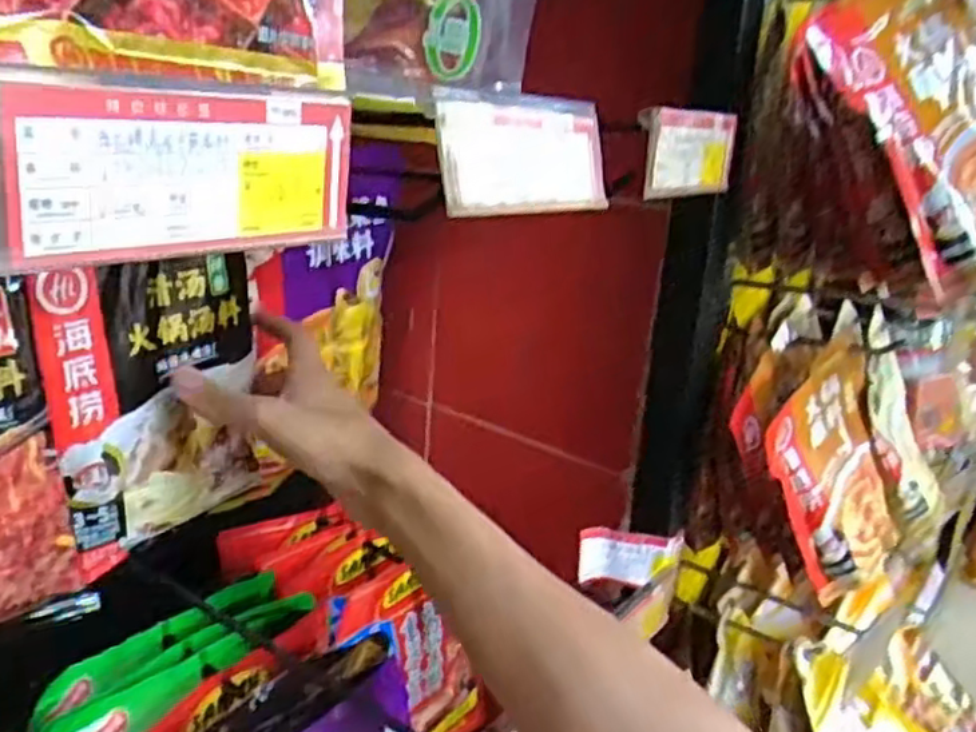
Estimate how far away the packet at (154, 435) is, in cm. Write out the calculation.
Edges: (125, 263), (154, 538)
True span ≈ 16.3 cm
Span in pixels = √((154 − 125)² + (538 − 263)²) = 277 px
Focal length ≈ 860 px
Distance = focal length × true span ÷ span in pixels = 860 × 16.3 ÷ 277 = 50.6 cm
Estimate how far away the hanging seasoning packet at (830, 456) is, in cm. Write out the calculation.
Edges: (820, 351), (863, 578)
True span ≈ 15.7 cm
Span in pixels = √((863 − 820)² + (578 − 351)²) = 231 px
Distance = focal length × true span ÷ span in pixels = 860 × 15.7 ÷ 231 = 58.5 cm
